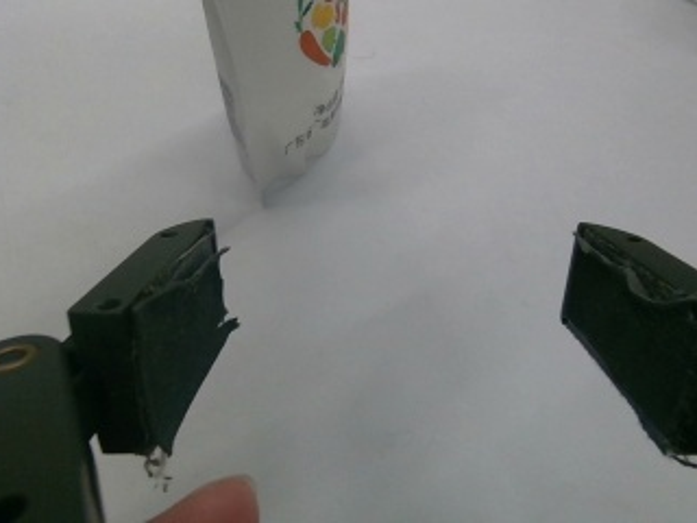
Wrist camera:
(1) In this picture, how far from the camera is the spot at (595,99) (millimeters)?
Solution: About 257 mm
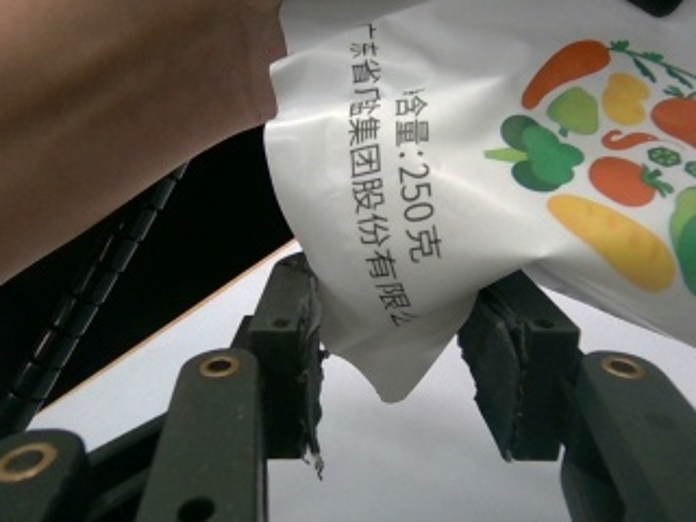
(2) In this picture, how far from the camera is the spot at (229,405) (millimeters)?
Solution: About 62 mm
